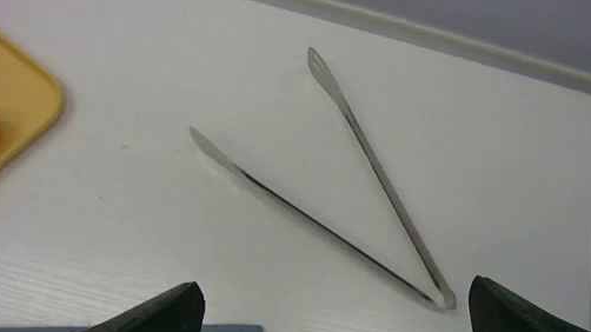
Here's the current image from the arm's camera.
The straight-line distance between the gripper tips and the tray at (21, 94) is 413 mm.
